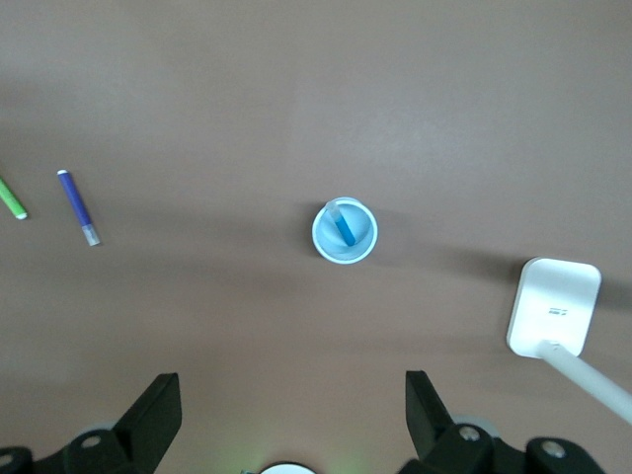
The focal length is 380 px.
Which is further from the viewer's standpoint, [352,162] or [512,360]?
[512,360]

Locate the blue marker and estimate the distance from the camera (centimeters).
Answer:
(343,226), 59.7 centimeters

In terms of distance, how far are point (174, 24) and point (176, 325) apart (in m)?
0.490

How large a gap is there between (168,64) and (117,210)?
252 mm

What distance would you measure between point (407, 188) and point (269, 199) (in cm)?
22.2

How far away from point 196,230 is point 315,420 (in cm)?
39.7

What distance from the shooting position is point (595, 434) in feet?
2.162

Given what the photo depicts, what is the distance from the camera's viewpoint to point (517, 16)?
1.812 feet

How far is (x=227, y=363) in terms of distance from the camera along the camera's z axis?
67.5cm

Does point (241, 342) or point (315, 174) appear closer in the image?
point (315, 174)

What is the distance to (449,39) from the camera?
563 mm

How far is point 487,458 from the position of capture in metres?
0.095

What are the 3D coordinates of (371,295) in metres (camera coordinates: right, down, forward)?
(0.089, 0.095, 0.639)

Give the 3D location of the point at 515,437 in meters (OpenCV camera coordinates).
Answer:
(0.349, 0.352, 0.669)

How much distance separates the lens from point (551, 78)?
0.565m

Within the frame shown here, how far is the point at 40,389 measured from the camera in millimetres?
705

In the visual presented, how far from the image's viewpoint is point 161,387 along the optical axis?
134mm

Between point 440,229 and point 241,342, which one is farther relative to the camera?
point 241,342
